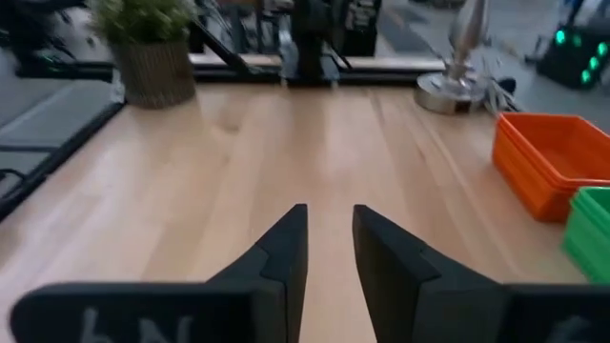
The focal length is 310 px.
the surface at (128, 212) z distance from camera	354 mm
the surface at (314, 280) to the surface at (191, 156) dist	264 mm
the surface at (325, 320) camera depth	264 mm
nearest to cam (the surface at (191, 156)|the surface at (495, 277))	The surface at (495, 277)
the surface at (314, 280) distance to camera	293 mm
the surface at (486, 127) depth estimate	541 mm
